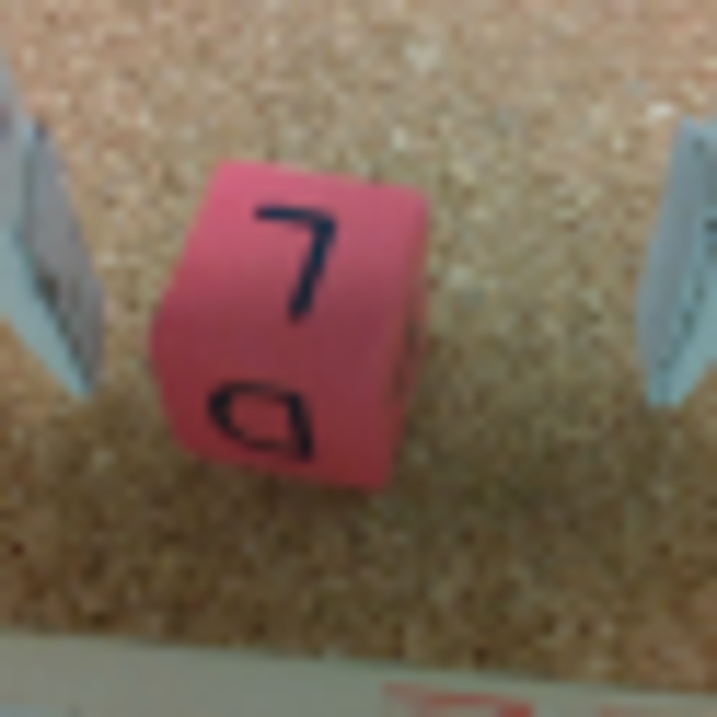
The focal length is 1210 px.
In this image, the depth of pixel (676, 17) is roughly 256 mm.
Pixel (595, 248) lies at a distance from pixel (248, 5) of about 93 mm.
The range from the camera to pixel (144, 352) is 209 mm.
